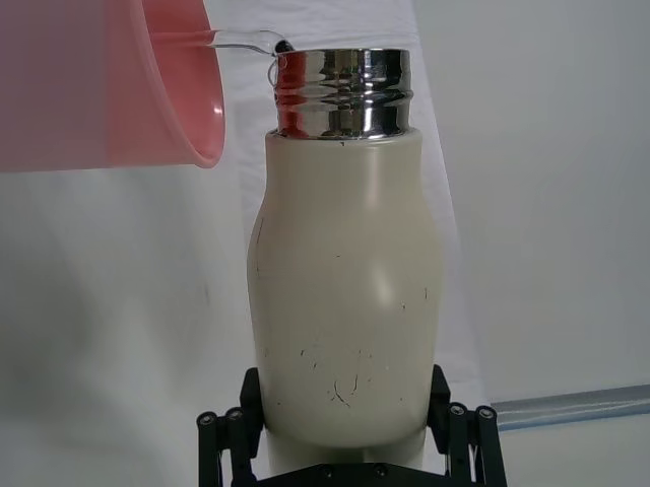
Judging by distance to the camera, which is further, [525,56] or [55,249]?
[525,56]

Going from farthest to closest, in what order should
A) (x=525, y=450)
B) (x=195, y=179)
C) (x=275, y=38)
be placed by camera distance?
(x=525, y=450) > (x=275, y=38) > (x=195, y=179)

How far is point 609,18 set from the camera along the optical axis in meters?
0.68

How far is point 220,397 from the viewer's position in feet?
1.15

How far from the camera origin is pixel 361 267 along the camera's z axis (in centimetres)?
11.8

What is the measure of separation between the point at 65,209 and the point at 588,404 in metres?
0.87

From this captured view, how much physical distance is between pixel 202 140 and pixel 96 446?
5.76 inches

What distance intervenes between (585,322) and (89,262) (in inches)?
31.37

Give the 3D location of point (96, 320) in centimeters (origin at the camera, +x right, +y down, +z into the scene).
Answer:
(-11.1, 3.4, 19.1)

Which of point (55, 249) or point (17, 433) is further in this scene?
point (55, 249)

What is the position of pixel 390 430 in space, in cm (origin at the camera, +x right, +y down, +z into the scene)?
(2.2, 6.5, 14.3)

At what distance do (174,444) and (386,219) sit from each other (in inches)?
8.71

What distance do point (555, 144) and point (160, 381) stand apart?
72.2 cm

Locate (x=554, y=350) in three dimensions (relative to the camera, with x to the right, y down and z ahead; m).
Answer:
(0.413, 0.184, 0.726)

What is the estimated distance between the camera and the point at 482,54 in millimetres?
685

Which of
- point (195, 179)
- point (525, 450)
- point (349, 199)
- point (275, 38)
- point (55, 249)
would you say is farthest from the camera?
point (525, 450)

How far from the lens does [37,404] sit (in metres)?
0.15

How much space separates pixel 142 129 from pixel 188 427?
24.3 cm

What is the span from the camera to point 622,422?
728mm

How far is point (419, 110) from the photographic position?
24.63 inches

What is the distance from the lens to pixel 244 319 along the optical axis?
0.48 metres

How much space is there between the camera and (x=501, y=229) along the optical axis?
2.328 ft

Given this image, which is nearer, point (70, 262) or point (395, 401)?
point (395, 401)
